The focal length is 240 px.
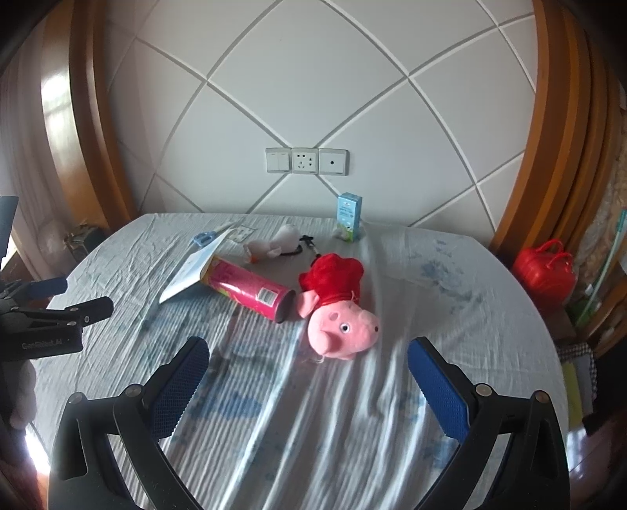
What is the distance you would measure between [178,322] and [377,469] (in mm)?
448

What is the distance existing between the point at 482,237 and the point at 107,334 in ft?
4.171

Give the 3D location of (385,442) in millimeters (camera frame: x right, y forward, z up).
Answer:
(113, 274, -257)

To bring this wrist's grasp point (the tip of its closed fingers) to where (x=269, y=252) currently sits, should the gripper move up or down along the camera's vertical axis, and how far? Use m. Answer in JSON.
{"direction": "up", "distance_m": 0.070}

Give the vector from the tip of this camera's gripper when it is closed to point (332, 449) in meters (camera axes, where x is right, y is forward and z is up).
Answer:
(0.033, 0.145, -0.225)

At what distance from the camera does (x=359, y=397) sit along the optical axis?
13.18 inches

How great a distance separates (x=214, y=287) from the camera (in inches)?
18.22

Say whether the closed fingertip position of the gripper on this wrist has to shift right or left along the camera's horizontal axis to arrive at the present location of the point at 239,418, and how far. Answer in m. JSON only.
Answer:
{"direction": "left", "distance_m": 0.108}

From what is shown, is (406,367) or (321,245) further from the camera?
(321,245)

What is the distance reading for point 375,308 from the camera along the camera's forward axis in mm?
465

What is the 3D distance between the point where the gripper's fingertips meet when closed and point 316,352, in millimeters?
289

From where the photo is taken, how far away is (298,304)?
1.398ft

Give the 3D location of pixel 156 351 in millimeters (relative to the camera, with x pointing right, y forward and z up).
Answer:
(-296, 383, -164)

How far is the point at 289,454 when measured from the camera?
0.881 ft

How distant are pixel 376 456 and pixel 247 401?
0.216 meters

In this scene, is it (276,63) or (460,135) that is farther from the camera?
(460,135)

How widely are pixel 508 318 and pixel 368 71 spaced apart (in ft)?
2.426

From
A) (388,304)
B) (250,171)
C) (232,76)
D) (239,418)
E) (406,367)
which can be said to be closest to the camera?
(239,418)

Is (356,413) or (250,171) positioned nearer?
(356,413)

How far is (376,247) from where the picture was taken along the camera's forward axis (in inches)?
23.98

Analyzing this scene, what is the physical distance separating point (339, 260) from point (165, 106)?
2.600 feet

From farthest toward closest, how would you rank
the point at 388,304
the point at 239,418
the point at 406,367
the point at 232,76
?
the point at 232,76 > the point at 388,304 > the point at 406,367 > the point at 239,418

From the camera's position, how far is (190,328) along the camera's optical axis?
42.7 centimetres

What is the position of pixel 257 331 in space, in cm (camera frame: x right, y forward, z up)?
(-9.5, 43.0, -11.8)

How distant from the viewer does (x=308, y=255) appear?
0.584 m

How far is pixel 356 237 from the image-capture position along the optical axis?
24.81 inches

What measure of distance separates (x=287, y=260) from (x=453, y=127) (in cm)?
64.6
